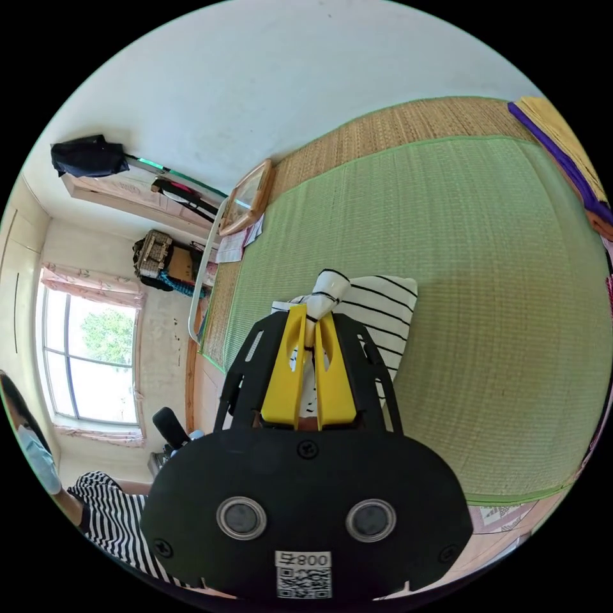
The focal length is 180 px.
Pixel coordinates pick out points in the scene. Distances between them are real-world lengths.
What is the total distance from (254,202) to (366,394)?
2.597 feet

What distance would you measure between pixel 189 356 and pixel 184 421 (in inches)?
52.75

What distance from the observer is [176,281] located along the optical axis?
192.8 centimetres

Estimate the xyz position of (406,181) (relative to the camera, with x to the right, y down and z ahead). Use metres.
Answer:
(0.217, -0.290, 0.303)

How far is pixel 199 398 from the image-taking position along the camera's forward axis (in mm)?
2431

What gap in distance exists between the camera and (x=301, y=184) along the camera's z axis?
54.2 cm

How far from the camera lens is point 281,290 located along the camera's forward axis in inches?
20.47

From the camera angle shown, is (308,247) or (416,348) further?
(308,247)

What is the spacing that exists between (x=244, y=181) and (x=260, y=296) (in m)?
0.722

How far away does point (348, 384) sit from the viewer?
70 mm

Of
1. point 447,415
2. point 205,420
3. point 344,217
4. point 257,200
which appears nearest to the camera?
point 447,415

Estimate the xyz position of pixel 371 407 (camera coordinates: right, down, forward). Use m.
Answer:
(0.024, 0.037, 0.061)

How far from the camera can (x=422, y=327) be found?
26.2 centimetres

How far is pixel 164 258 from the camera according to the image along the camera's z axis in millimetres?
1619

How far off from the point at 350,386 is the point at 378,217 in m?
0.386

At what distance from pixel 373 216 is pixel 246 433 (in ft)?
1.400

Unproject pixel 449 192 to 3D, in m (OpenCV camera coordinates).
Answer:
(0.278, -0.236, 0.241)

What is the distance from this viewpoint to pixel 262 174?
2.092 feet

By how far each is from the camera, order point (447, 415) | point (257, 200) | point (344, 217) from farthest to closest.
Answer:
point (257, 200) > point (344, 217) > point (447, 415)

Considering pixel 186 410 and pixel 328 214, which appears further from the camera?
pixel 186 410

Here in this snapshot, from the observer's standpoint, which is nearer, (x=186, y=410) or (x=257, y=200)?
(x=257, y=200)

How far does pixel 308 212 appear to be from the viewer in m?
0.494

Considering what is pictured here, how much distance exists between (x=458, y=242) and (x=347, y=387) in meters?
0.330
